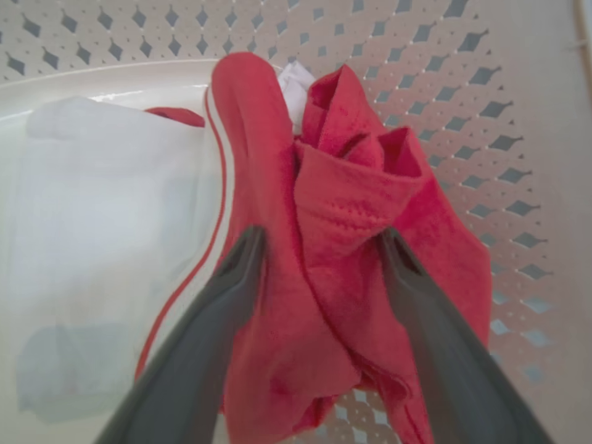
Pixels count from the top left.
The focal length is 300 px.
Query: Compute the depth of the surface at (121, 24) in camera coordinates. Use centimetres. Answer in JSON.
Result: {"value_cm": 12.1}
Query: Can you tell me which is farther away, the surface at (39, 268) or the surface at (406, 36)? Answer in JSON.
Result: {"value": "surface at (39, 268)"}
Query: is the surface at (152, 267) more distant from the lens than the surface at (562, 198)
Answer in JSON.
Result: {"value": true}
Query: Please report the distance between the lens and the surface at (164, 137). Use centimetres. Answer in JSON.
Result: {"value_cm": 15.5}
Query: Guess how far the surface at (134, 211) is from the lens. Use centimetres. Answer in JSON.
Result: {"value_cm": 15.9}
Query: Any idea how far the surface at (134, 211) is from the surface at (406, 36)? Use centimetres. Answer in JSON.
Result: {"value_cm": 14.6}
